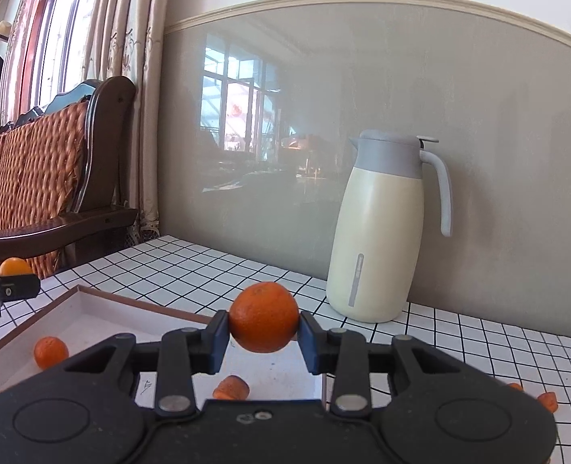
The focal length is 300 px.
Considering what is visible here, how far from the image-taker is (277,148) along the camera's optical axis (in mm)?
585

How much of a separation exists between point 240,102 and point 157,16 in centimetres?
35.9

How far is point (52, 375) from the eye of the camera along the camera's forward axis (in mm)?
50

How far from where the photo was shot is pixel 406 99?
0.46 metres

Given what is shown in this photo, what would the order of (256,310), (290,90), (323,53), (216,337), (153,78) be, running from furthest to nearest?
(153,78)
(290,90)
(323,53)
(256,310)
(216,337)

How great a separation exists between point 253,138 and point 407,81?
1.074 feet

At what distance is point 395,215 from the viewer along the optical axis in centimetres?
38.3

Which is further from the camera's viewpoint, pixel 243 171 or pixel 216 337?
pixel 243 171

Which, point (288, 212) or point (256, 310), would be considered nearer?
point (256, 310)

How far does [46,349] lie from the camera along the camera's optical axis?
0.22 meters

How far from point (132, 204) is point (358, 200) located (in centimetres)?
57.7

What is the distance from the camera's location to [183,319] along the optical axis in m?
0.33

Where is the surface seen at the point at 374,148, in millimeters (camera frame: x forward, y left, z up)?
(383, -120, 112)

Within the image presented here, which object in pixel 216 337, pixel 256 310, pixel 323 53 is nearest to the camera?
pixel 216 337

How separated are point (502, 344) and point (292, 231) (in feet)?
1.48

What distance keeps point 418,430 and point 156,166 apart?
2.554ft

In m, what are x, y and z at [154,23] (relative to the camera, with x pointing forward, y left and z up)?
(0.574, 0.317, 0.537)

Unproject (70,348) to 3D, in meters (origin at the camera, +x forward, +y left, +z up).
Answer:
(0.274, 0.257, -0.138)

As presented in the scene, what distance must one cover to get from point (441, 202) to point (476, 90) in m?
0.24

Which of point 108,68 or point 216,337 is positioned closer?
point 216,337

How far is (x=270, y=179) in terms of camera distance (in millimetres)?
605

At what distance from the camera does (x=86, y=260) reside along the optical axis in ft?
1.93

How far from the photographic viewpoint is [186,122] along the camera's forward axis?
26.22 inches
